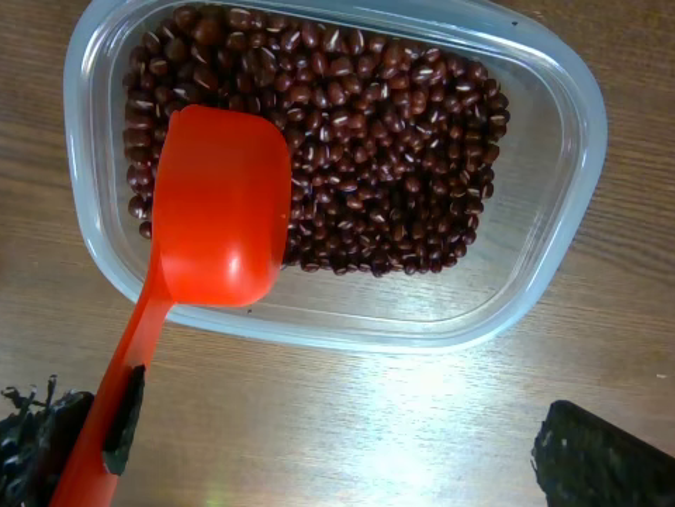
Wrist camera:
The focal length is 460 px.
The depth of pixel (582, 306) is 25.9 centimetres.
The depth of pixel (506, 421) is 30.5 centimetres.
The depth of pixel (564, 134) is 14.1 centimetres.
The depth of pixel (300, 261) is 19.0 centimetres.
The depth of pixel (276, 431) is 30.6 centimetres.
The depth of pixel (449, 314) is 25.9 centimetres.
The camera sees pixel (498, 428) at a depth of 30.9 centimetres.
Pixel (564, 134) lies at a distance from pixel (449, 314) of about 13.8 centimetres.
